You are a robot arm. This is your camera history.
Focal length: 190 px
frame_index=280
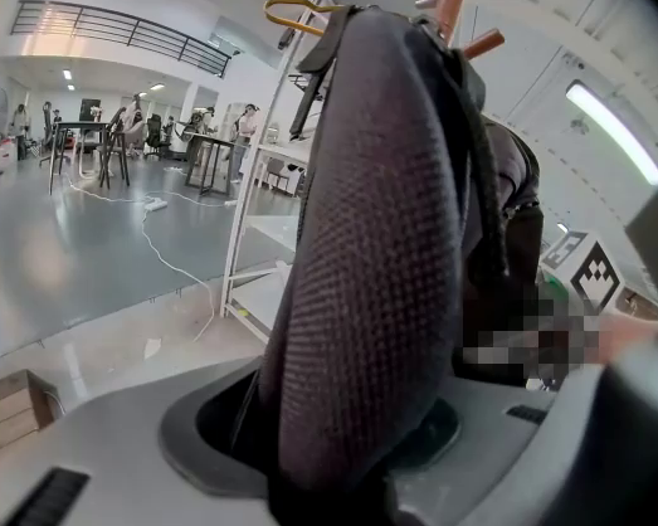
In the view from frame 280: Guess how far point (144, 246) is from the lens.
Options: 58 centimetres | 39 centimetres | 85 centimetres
85 centimetres

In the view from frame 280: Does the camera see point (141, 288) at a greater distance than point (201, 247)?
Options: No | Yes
No

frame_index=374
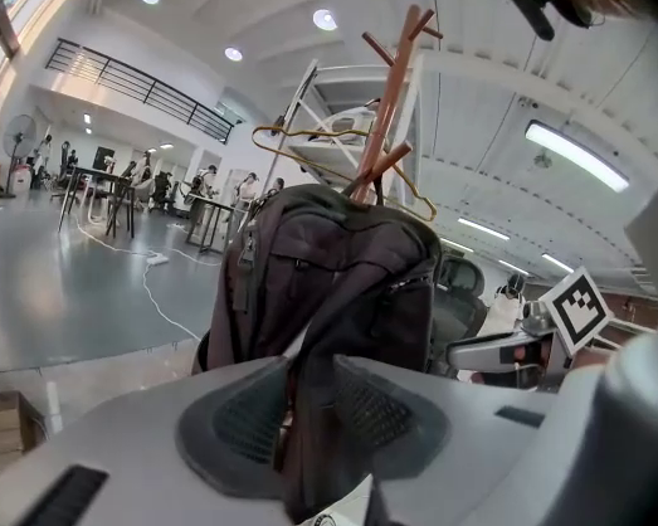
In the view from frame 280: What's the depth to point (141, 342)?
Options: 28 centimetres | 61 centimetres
61 centimetres

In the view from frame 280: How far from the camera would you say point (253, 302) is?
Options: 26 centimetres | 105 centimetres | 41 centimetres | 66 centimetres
105 centimetres

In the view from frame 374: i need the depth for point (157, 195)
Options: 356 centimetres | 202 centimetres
356 centimetres

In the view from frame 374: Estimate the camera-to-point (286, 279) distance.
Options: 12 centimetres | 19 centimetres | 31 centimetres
19 centimetres

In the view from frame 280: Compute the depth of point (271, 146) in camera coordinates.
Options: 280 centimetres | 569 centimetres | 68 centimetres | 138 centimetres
68 centimetres

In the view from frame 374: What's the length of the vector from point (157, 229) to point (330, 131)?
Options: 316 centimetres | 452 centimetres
316 centimetres

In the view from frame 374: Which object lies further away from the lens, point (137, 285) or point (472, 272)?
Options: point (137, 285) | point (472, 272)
point (137, 285)

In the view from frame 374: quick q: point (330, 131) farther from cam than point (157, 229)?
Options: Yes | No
No

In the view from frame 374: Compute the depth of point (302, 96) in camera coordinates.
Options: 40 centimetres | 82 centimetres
82 centimetres

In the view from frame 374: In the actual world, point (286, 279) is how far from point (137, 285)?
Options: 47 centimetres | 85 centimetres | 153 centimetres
153 centimetres

